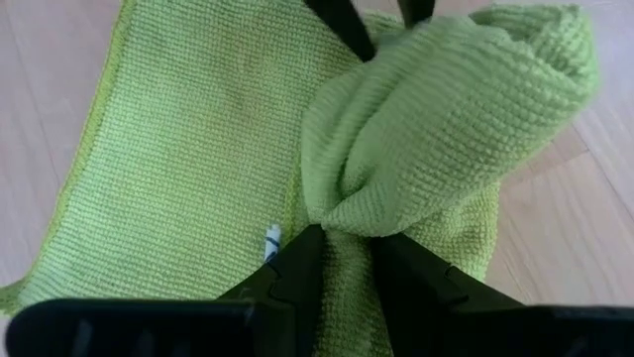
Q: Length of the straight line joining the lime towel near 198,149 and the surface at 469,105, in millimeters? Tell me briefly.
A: The 3D distance between the lime towel near 198,149 and the surface at 469,105 comes to 94 mm.
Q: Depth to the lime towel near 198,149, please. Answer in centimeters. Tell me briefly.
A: The range from the camera to the lime towel near 198,149 is 12.1 cm.
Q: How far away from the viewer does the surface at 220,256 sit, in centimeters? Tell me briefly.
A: Relative to the camera, the surface at 220,256 sits at a depth of 11.2 cm.
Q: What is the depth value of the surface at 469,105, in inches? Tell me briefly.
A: From the viewpoint of this photo, the surface at 469,105 is 2.7 in away.
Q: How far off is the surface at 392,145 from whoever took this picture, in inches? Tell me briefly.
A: Along the camera's viewing axis, the surface at 392,145 is 3.2 in out.
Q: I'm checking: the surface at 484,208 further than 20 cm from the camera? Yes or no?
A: no
